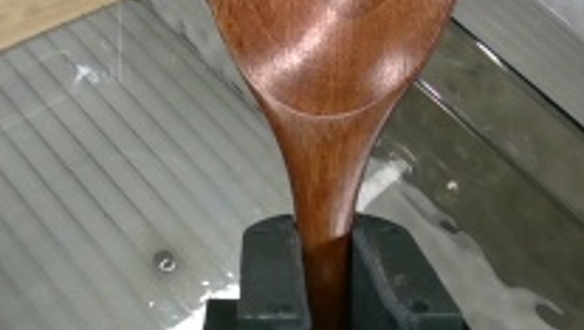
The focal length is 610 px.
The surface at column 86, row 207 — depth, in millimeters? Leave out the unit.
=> 226
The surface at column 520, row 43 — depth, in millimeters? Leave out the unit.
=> 328
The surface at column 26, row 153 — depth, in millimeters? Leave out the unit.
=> 233
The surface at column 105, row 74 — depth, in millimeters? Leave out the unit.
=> 262
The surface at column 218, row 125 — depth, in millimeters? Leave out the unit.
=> 259
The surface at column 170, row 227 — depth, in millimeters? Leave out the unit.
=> 228
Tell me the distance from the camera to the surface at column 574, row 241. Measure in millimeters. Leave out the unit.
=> 177
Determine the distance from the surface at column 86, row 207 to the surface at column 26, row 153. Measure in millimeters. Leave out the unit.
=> 33
